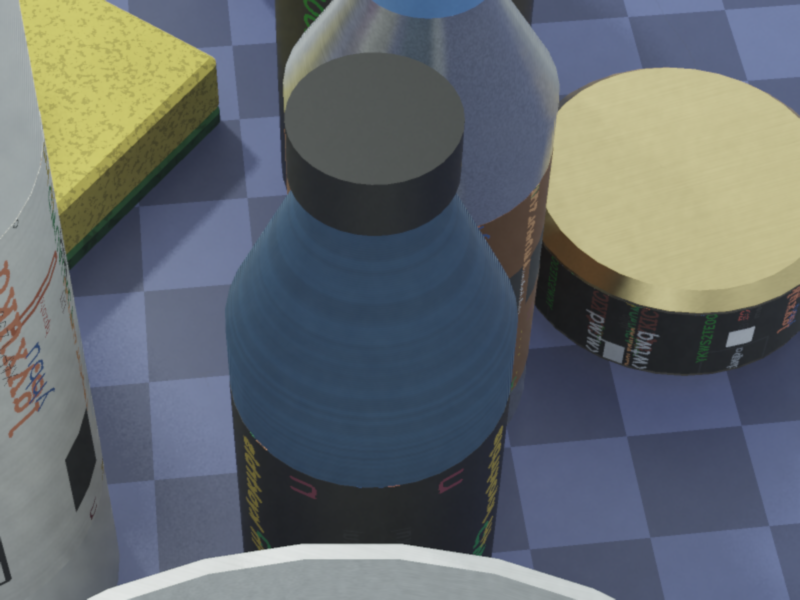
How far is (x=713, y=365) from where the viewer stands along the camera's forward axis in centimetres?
50.2

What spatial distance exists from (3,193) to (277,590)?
0.09 meters

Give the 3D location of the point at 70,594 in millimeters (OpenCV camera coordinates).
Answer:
(-74, 66, 436)

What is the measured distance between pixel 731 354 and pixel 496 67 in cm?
13.4

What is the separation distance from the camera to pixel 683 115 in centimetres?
51.9

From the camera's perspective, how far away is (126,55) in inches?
21.29

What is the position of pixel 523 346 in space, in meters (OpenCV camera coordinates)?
(0.030, 0.011, 0.479)

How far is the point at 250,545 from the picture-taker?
1.344 feet

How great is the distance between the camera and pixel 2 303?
1.151 ft

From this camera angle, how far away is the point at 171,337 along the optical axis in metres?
0.51

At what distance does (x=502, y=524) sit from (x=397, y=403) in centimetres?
14.2

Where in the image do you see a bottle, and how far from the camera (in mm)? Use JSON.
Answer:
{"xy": [371, 326], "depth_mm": 337}

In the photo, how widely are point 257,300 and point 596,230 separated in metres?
0.16

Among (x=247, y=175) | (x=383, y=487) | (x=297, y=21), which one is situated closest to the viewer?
(x=383, y=487)

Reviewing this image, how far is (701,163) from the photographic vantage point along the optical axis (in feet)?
1.67

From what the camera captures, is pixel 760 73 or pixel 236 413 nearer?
pixel 236 413

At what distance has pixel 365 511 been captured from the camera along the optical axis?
1.211 feet

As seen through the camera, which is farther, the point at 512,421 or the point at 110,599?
the point at 512,421
